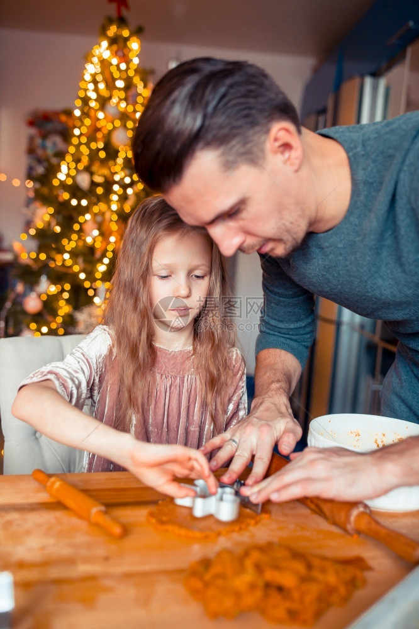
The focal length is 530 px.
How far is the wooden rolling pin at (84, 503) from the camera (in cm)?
66.0
